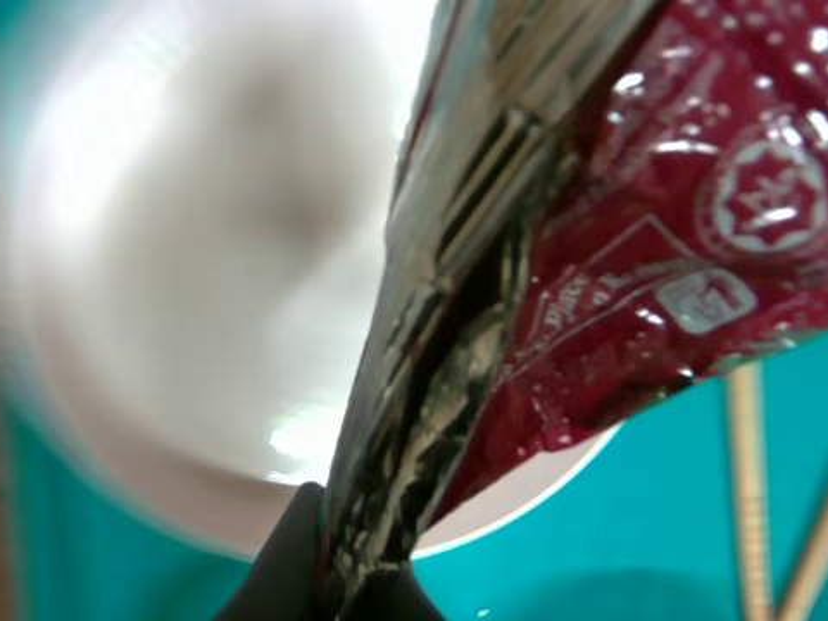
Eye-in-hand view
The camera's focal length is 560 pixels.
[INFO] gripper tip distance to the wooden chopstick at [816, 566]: 9.2 inches
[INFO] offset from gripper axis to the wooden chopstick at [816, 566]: 7.4 inches to the right and 4.4 inches down
